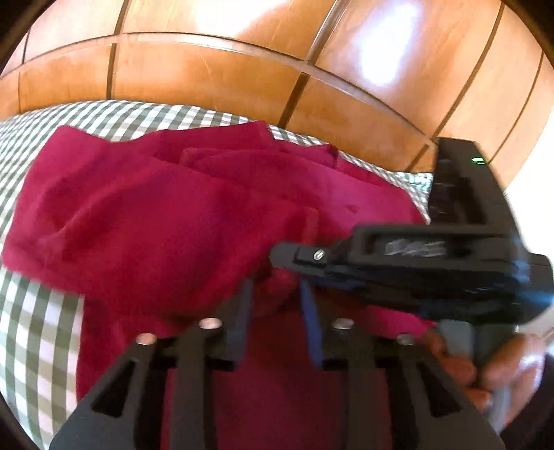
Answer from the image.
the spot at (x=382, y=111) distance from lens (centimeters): 38.6
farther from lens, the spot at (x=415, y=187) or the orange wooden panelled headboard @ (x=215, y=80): spot at (x=415, y=187)
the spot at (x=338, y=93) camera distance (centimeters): 35.5
